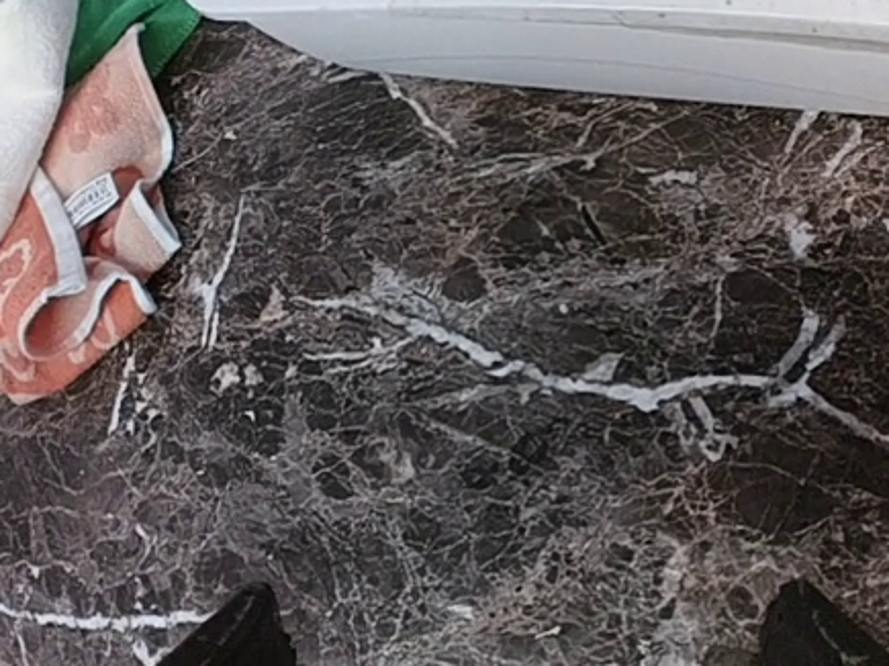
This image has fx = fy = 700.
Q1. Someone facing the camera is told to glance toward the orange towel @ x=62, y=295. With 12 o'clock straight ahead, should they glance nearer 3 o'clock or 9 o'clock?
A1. 3 o'clock

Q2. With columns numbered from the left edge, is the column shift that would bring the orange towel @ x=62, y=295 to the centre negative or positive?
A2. positive

